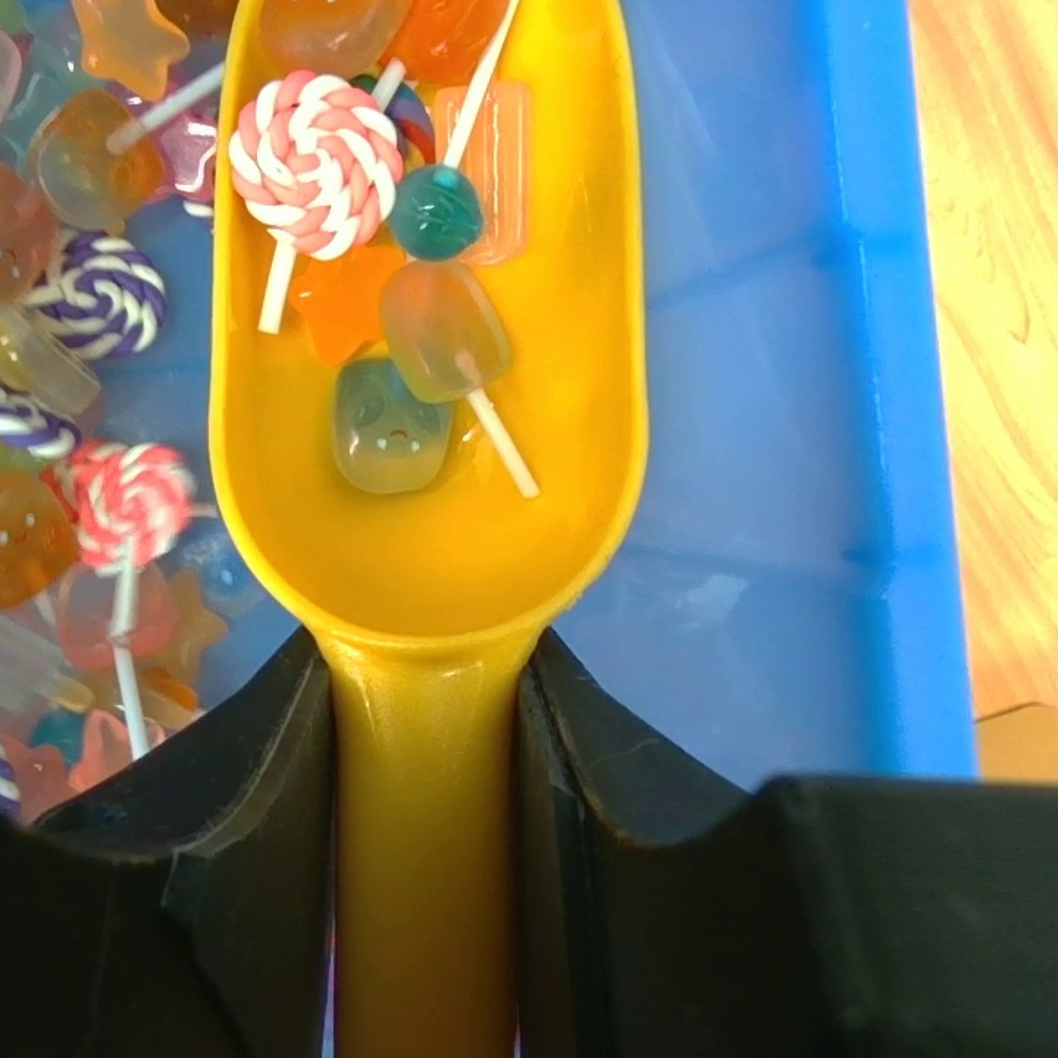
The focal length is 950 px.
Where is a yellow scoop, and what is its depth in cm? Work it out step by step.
Pixel: (423, 578)
Edge pixels: (234, 536), (626, 525)
Size in pixels = sqrt((626 - 234)^2 + (536 - 525)^2) = 392 px
Real size: about 4.9 cm
Distance = focal length * real size / size in pixels = 950 * 4.9 / 392 = 11.9 cm
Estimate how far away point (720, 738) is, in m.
0.275
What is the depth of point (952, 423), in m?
0.272
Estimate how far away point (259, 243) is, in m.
0.131
